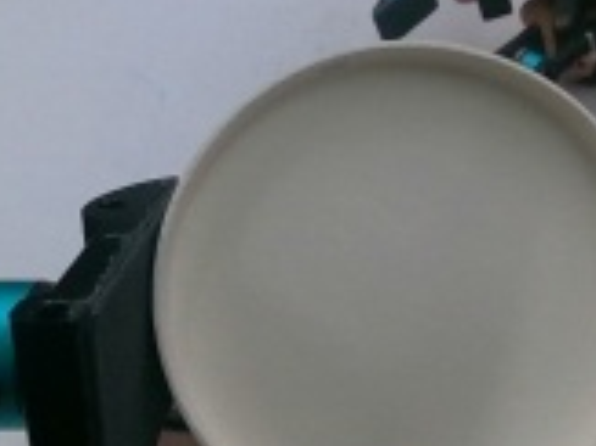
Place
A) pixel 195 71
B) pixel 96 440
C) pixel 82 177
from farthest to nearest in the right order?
pixel 195 71 > pixel 82 177 > pixel 96 440

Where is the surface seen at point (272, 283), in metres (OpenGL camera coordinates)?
(-0.002, -0.006, -0.080)

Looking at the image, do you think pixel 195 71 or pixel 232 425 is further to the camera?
pixel 195 71

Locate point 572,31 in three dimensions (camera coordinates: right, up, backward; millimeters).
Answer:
(142, 99, -405)

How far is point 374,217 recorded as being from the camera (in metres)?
0.08

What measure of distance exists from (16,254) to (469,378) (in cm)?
38.7

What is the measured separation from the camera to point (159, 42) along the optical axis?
526mm

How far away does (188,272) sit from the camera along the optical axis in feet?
0.27

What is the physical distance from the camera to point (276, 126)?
80 millimetres

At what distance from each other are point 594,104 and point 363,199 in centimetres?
42.2

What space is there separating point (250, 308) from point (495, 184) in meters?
0.03

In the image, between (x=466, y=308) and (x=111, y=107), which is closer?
(x=466, y=308)

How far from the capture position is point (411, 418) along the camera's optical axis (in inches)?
3.09

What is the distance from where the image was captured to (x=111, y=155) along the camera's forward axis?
467mm

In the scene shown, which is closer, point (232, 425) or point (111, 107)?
point (232, 425)

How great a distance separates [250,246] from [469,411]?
27 mm

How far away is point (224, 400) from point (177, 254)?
1.5 cm

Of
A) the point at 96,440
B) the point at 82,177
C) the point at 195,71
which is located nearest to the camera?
the point at 96,440

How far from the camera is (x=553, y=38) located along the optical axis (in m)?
0.42

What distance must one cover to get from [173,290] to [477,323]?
0.03 metres

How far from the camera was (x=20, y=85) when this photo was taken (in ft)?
1.67

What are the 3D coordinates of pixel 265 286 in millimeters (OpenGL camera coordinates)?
(-3, -6, -80)

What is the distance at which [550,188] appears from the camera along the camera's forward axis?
78 mm
